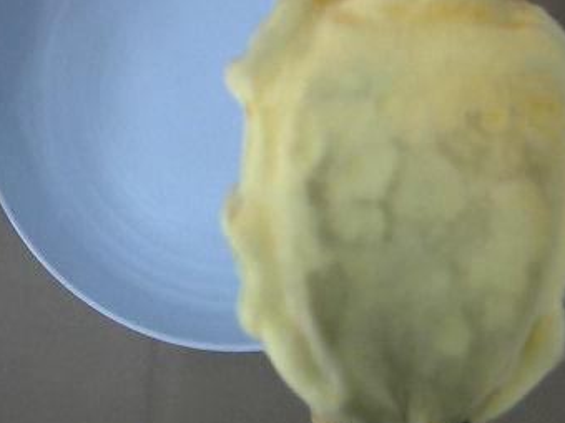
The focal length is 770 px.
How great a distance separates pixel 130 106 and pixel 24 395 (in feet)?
0.512

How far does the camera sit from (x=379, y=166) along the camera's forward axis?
13.0 cm

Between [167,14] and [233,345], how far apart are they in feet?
0.467

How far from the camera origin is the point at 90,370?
381 mm

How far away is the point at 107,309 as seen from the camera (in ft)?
1.108

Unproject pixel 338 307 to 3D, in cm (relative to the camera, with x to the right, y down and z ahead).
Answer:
(1.0, 1.6, 13.4)

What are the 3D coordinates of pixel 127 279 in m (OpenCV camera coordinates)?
(-0.067, 0.029, 0.345)

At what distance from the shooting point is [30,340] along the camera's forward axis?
0.380 metres

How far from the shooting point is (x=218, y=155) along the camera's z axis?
13.20 inches

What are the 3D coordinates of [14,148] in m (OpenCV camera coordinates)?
(-0.111, -0.027, 0.330)

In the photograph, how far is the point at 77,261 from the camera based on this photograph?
1.117 ft

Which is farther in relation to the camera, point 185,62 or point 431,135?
point 185,62

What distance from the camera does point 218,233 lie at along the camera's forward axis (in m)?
0.347

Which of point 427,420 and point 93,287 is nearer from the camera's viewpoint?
point 427,420

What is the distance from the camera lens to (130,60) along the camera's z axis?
0.327 meters

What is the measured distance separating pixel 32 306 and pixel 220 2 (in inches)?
6.65

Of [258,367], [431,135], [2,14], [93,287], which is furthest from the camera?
[258,367]

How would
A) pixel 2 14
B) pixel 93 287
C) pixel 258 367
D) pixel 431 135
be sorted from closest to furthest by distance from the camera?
pixel 431 135 → pixel 2 14 → pixel 93 287 → pixel 258 367

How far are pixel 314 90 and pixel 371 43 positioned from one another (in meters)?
0.013

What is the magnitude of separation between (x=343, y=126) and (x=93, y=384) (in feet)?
0.942

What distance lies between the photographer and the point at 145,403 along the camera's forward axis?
0.382 m

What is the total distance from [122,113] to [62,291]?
0.092 metres

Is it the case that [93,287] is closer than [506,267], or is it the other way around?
[506,267]
